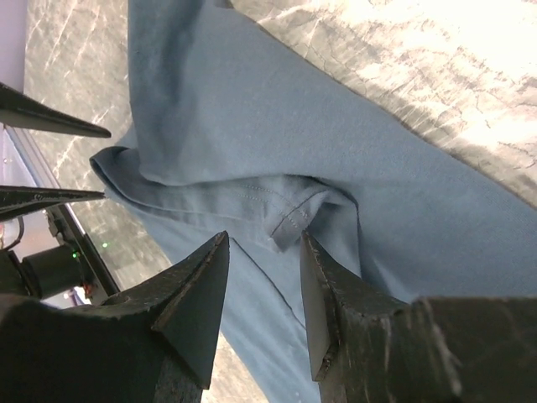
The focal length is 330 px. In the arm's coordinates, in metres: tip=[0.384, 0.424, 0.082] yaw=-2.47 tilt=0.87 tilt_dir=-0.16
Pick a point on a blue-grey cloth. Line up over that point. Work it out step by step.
Blue-grey cloth: at (247, 143)
Where the gripper would land: (294, 226)
Error right in the picture ≈ -0.034 m
Error up in the picture ≈ 0.040 m
Picture right, in the arm's axes = (cos(yaw), sin(yaw)) = (cos(-2.47), sin(-2.47)) = (-0.783, -0.622)
Picture up, in the arm's axes = (-sin(yaw), cos(yaw)) = (0.622, -0.783)
Move = error right · picture right + error up · picture up = -0.034 · (-0.783, -0.622) + 0.040 · (0.622, -0.783) = (0.052, -0.010) m
New position = tip + move = (0.384, 0.424) + (0.052, -0.010) = (0.436, 0.414) m
Distance to move = √(0.052² + (-0.010)²) = 0.053 m
Already lined up (within 0.02 m)? 0.053 ≥ 0.02, so no
